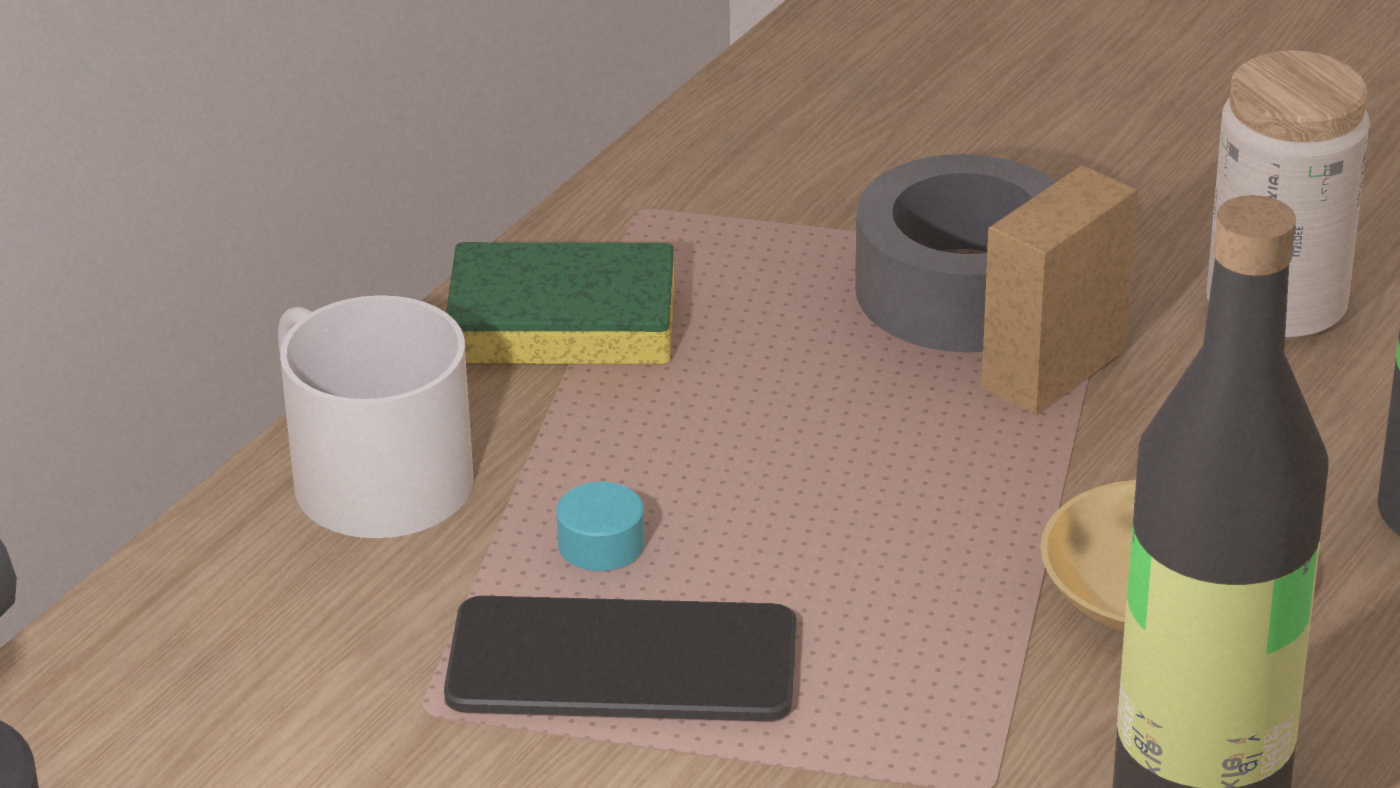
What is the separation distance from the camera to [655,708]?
5.049 ft

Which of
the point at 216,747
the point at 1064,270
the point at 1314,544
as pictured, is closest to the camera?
the point at 1314,544

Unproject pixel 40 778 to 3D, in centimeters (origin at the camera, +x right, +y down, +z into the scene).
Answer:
(-29.0, 16.9, 152.0)

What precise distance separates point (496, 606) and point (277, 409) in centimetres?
57.9

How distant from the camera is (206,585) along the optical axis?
1625mm

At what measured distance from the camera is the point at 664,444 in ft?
5.600

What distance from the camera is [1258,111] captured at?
170.0 cm

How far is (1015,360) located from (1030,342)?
17mm

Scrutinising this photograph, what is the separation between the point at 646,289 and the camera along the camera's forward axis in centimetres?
176.8

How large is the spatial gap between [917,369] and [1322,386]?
0.204m

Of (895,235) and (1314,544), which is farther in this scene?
(895,235)

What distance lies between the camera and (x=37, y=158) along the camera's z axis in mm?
1864

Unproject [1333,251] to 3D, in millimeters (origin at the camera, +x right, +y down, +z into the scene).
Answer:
(319, -72, 1741)

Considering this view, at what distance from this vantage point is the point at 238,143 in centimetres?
201.9

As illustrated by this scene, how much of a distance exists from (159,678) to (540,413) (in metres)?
0.259

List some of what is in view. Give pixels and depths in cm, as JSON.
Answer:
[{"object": "box", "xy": [1058, 289], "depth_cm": 168.7}, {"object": "sponge", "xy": [563, 302], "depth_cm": 175.9}]

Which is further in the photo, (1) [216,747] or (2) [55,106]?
(2) [55,106]

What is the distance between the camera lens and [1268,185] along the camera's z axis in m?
1.715
